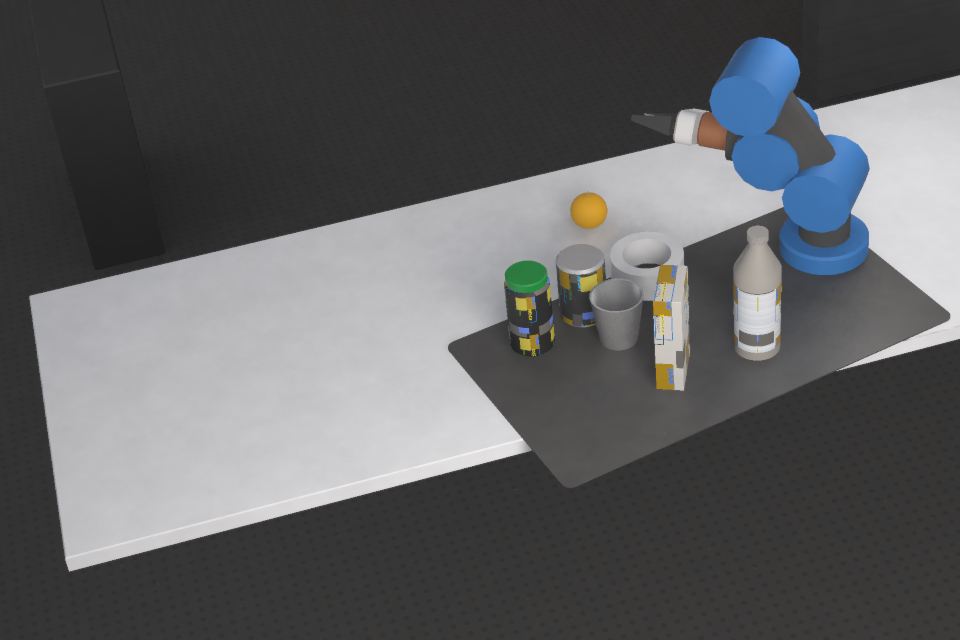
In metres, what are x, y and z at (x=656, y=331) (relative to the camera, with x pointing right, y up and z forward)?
(0.251, -0.016, 2.578)

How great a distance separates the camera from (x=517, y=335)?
2706 mm

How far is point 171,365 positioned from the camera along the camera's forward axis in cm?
279.7

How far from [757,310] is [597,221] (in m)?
0.414

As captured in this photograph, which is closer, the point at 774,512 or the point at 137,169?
the point at 774,512

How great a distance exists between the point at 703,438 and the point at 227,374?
44.51 inches

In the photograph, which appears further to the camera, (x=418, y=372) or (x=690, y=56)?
(x=690, y=56)

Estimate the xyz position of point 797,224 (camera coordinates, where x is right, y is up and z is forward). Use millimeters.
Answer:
(487, 147, 2785)

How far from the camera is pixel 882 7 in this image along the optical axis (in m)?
4.289

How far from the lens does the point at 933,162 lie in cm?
302.7

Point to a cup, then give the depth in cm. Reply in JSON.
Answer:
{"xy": [617, 312], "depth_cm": 266.1}

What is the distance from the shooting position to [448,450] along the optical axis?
2591 millimetres

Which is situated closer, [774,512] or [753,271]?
[753,271]

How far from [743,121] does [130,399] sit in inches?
39.83

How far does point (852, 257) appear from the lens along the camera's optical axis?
9.190 feet

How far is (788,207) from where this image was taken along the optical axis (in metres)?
2.772

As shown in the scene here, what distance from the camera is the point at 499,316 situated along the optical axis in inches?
110.86

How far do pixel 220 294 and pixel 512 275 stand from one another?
535mm
